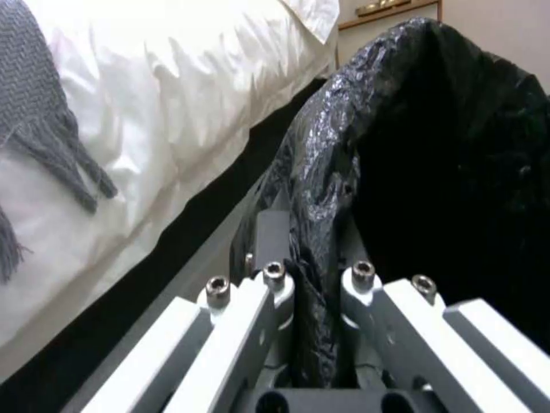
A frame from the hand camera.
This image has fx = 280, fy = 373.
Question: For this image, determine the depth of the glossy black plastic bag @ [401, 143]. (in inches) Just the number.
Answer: 6.7

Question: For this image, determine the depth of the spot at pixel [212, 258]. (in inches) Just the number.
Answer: 22.1

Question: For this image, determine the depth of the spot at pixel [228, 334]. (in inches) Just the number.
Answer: 2.8

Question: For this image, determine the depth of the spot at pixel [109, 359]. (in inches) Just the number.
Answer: 15.6

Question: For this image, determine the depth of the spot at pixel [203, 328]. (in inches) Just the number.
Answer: 3.2

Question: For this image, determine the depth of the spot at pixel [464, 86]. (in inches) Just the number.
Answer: 6.3

